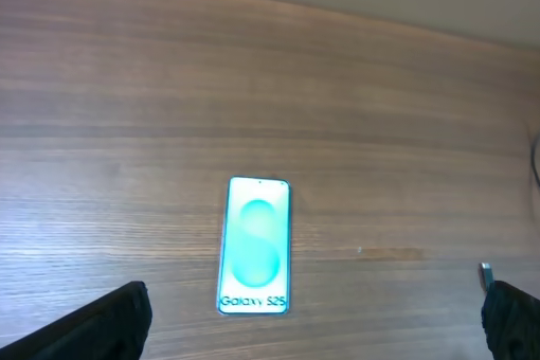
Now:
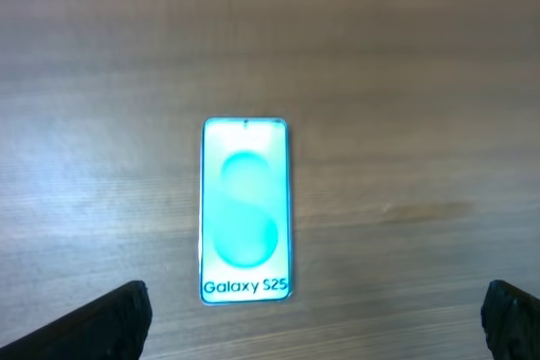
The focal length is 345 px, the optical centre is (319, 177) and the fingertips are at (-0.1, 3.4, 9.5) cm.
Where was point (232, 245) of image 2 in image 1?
[245, 268]
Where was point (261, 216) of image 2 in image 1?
[268, 248]
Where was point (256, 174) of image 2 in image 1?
[266, 217]
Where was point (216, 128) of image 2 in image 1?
[239, 182]
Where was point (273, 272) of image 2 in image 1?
[275, 291]
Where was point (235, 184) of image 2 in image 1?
[250, 223]
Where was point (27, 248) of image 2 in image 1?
[84, 261]
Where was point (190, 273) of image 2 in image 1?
[210, 289]
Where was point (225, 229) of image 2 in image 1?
[240, 256]
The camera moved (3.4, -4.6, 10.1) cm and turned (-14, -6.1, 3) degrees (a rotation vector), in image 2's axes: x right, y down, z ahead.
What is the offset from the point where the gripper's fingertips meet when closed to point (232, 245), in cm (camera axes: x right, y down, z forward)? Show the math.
Match in image 1: (245, 268)
Lens distortion: small
Without the rotation = (245, 268) rotated by (14, 6.1, -3) degrees = (287, 183)
Shift in y = 183 - 245 = -62 px
Pixels from centre = 183 - 177 = 6 px
Depth = (focal length · move down - pixels from centre · move ahead) / shift = (345 · (-4.6) - 6 · 10.1) / (-62) = (-1587 - 60.6) / (-62) = -1647.6 / (-62) = 26.6 cm
Right of the camera = (x - centre x) · depth / focal length = (232 - 319) · 26.6 / 345 = -6.7 cm
Down from the camera = (y - centre y) · depth / focal length = (245 - 177) · 26.6 / 345 = 5.2 cm
Offset = (right, down, depth) - fingertips = (-6.7, 5.2, 26.6) - (-0.1, 3.4, 9.5) = (-6.6, 1.8, 17.1) cm
Between the fingers? no
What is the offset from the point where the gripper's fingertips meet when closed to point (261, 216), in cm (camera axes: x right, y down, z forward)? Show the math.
Match in image 1: (268, 248)
Lens distortion: small
Without the rotation = (268, 248) rotated by (14, 6.1, -3) degrees = (307, 164)
Shift in y = 164 - 216 = -52 px
Pixels from centre = 164 - 177 = -13 px
Depth = (focal length · move down - pixels from centre · move ahead) / shift = (345 · (-4.6) - (-13) · 10.1) / (-52) = (-1587 - (-131.3)) / (-52) = -1455.7 / (-52) = 28.0 cm
Right of the camera = (x - centre x) · depth / focal length = (261 - 319) · 28.0 / 345 = -4.7 cm
Down from the camera = (y - centre y) · depth / focal length = (216 - 177) · 28.0 / 345 = 3.2 cm
Offset = (right, down, depth) - fingertips = (-4.7, 3.2, 28.0) - (-0.1, 3.4, 9.5) = (-4.6, -0.2, 18.5) cm
Between the fingers? no
